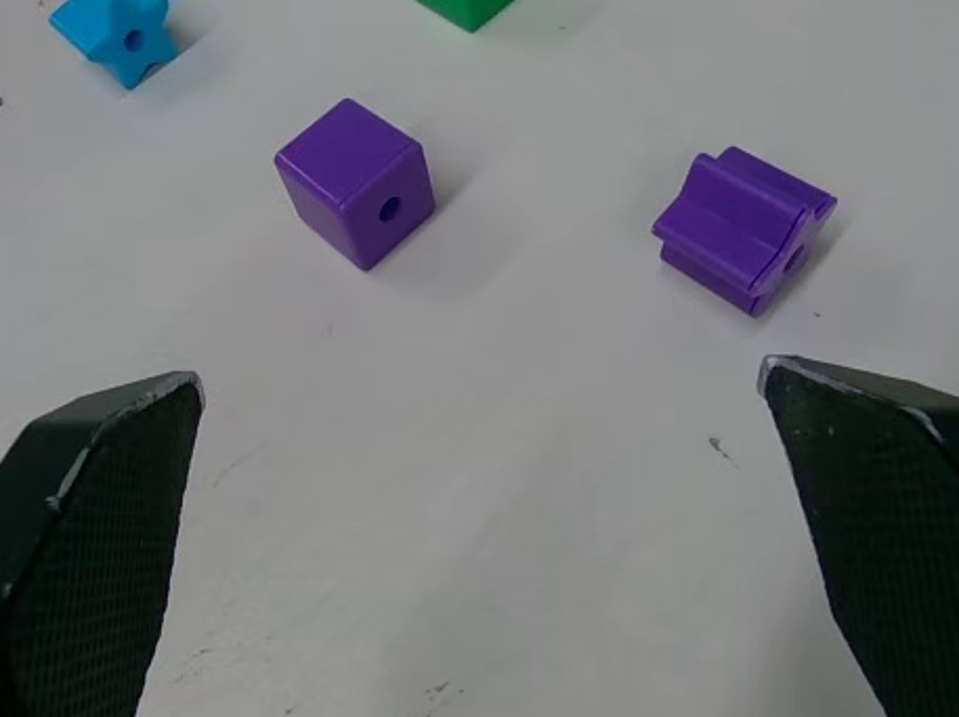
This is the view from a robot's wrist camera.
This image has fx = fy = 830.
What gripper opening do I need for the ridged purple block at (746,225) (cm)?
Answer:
~3.2 cm
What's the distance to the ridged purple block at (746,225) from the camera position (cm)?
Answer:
~18.5 cm
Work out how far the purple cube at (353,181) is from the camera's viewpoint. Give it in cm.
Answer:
~20.2 cm
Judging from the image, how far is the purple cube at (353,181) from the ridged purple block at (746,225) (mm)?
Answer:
~92 mm
